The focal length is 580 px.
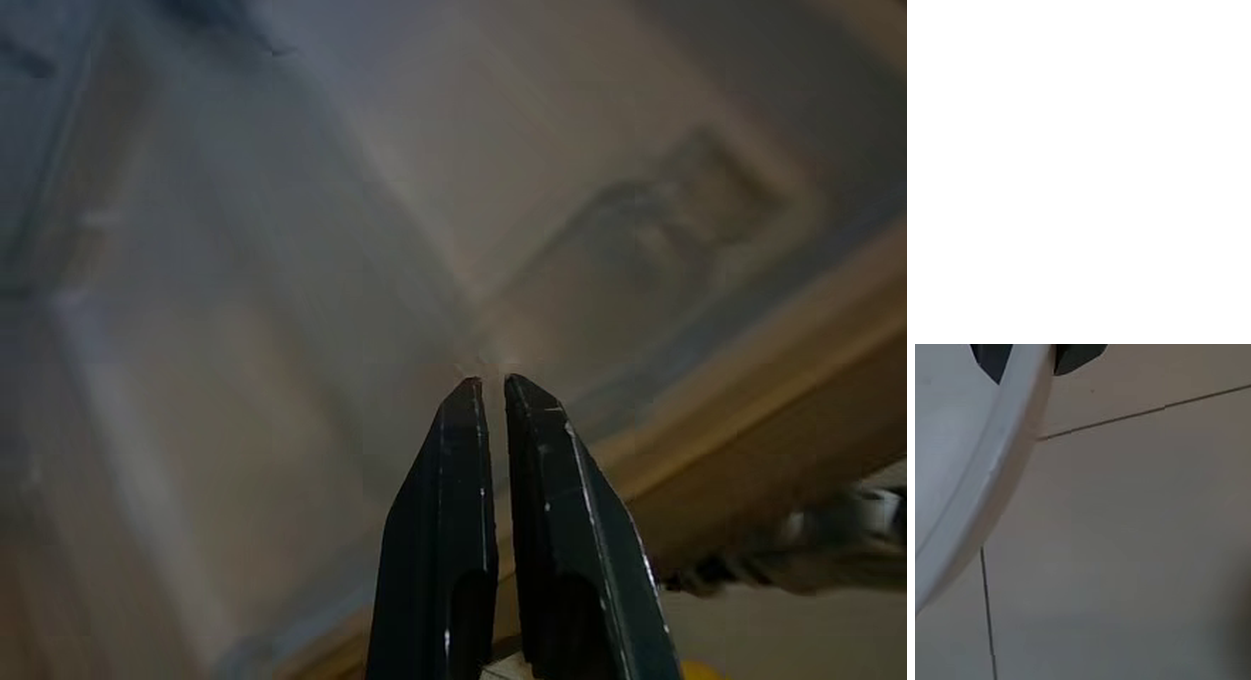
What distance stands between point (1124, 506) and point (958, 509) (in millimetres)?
551

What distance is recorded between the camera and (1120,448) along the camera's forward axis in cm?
63.2

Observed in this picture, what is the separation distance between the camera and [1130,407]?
0.641m

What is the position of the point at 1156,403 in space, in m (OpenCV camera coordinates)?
(0.078, -0.118, 0.639)

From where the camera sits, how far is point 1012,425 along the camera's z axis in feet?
0.223

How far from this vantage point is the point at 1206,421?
0.626m

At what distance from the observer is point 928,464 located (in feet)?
0.390

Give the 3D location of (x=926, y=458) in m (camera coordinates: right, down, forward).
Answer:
(-0.033, -0.011, 0.119)

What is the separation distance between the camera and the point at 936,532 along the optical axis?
72mm

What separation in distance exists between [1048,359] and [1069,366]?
0.010 meters

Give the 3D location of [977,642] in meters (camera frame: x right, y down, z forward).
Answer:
(-0.114, 0.139, 0.622)

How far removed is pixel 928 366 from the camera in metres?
0.123

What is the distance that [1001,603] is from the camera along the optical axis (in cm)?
62.5

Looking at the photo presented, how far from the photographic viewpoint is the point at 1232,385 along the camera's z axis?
630 millimetres
